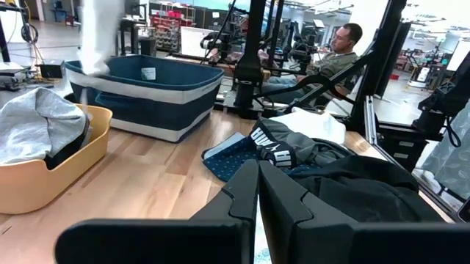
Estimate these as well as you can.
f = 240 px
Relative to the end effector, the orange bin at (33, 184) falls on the left.
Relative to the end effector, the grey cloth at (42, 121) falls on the left.
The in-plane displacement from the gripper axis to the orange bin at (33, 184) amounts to 26 cm left and 10 cm down.
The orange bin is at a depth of 29 cm.
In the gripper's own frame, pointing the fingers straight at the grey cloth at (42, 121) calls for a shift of 28 cm left and 4 cm down.
